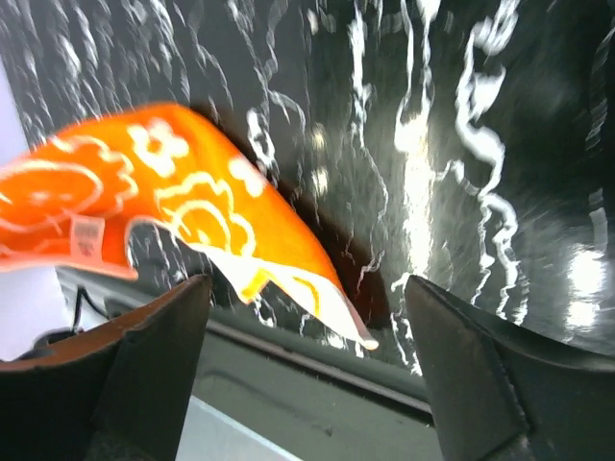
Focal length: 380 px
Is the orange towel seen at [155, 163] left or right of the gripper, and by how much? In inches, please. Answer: 5.5 in to the left
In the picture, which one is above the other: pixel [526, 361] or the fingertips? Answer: the fingertips
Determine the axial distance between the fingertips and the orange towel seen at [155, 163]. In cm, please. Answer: 18.9 cm
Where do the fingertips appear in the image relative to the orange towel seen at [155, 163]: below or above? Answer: below
